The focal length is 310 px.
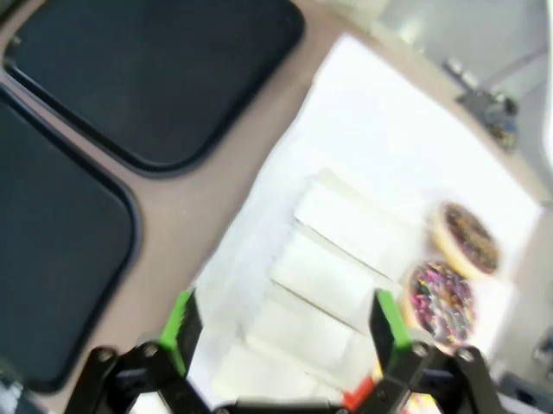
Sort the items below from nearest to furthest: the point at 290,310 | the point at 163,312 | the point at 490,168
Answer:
the point at 290,310
the point at 163,312
the point at 490,168

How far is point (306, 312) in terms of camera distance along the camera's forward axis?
24.2 centimetres

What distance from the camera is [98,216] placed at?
26.4cm

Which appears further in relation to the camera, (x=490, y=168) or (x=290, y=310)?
(x=490, y=168)

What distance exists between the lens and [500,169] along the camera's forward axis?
0.309m

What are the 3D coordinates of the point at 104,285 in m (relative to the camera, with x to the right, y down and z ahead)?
(-0.161, 0.068, 0.258)

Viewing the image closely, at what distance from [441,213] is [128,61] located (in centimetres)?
35.9

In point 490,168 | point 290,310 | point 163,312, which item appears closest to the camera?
point 290,310

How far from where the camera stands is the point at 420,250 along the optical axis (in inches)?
10.98

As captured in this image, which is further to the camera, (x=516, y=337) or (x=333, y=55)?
(x=516, y=337)

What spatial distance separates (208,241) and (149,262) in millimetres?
60

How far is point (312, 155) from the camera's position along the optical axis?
0.869 feet

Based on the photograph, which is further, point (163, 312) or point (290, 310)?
point (163, 312)

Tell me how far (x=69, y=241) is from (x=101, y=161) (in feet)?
0.276

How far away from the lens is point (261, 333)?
235mm

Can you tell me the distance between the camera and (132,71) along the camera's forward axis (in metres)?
0.283

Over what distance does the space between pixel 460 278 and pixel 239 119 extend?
270 mm

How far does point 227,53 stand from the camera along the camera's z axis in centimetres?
30.1

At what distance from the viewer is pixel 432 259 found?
10.90 inches

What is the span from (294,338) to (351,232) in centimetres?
10.2

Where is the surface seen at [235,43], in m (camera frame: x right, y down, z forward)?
(-0.045, -0.184, 0.303)

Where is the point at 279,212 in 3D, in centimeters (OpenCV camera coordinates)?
(0.2, 0.0, 25.6)

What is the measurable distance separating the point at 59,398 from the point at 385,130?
44.6cm
